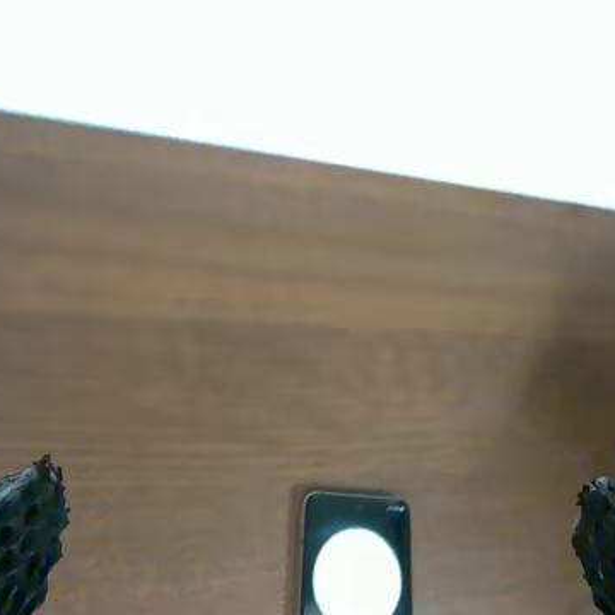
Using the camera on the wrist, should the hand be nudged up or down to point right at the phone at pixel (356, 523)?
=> down
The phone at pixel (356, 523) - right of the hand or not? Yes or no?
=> yes
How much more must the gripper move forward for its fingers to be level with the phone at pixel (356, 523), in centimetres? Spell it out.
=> eighteen centimetres
